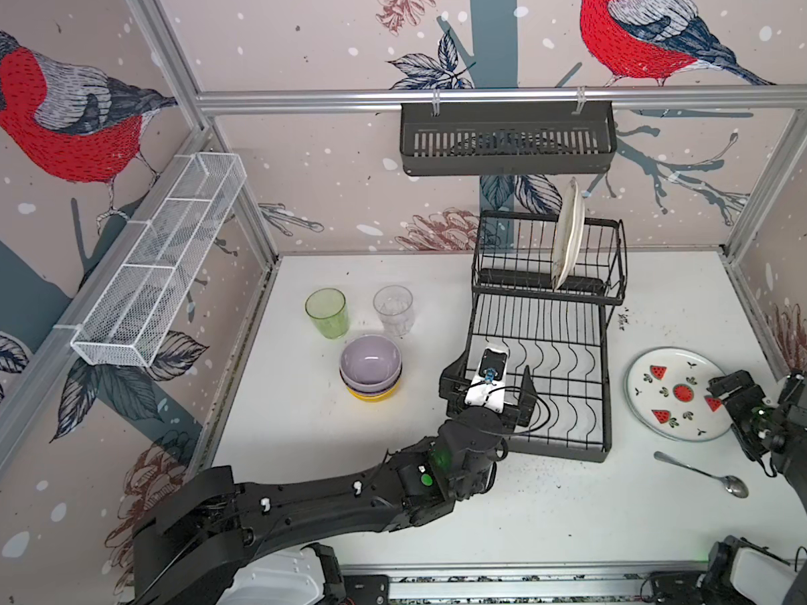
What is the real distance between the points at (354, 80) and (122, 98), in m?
0.382
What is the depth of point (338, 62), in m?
0.920
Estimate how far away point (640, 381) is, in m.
0.976
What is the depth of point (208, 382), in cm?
102.0
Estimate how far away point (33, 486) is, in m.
0.623
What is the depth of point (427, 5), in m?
0.854
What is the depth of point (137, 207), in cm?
80.3
